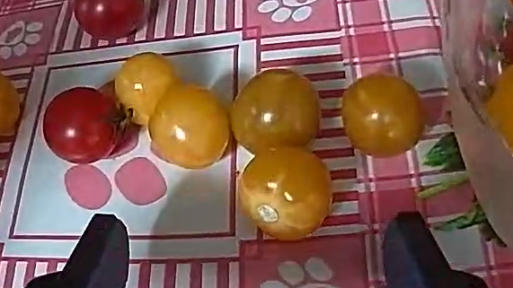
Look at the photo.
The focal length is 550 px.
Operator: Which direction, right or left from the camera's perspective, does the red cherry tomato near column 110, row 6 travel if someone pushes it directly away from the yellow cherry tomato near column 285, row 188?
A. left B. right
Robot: A.
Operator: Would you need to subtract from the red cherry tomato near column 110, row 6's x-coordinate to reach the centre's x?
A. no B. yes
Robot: A.
